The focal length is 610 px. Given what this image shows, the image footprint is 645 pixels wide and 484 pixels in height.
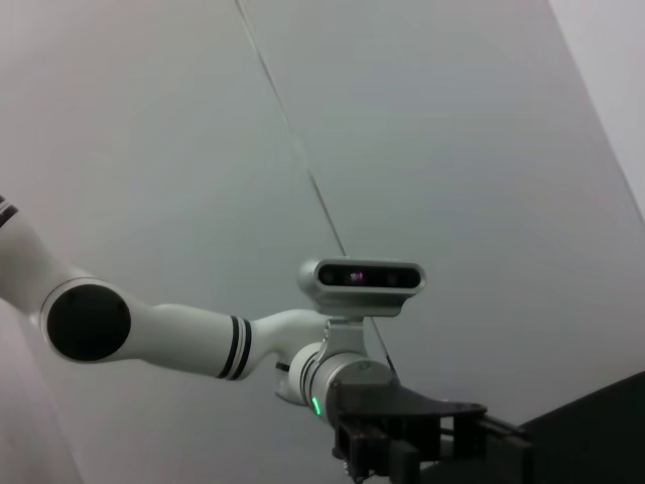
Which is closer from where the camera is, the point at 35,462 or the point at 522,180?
the point at 35,462

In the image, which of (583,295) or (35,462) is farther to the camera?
(583,295)

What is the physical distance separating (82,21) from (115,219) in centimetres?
25.1

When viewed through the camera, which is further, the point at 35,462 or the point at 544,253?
the point at 544,253

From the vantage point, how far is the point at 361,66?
2.698 ft

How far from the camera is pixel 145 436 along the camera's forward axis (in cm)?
74.3

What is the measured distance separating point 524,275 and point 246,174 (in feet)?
1.303

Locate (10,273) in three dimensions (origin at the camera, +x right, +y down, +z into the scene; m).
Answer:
(-0.235, 0.022, 0.455)

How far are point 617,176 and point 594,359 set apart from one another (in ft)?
0.841

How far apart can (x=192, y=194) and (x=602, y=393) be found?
59.3 centimetres

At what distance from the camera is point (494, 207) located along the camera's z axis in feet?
2.737

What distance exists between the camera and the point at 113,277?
749 millimetres

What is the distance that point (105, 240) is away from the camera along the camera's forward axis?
751 millimetres

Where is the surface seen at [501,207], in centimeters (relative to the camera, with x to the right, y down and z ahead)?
(23.5, -5.0, 83.6)

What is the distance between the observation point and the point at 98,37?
0.769 metres

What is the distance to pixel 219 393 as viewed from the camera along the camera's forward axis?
759 millimetres

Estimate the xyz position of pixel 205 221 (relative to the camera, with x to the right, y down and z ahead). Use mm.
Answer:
(-157, -28, 771)

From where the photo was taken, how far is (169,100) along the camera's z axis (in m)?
0.776

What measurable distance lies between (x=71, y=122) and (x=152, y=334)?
0.387 m

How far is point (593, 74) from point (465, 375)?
1.483 feet

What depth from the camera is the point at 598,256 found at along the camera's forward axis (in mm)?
849
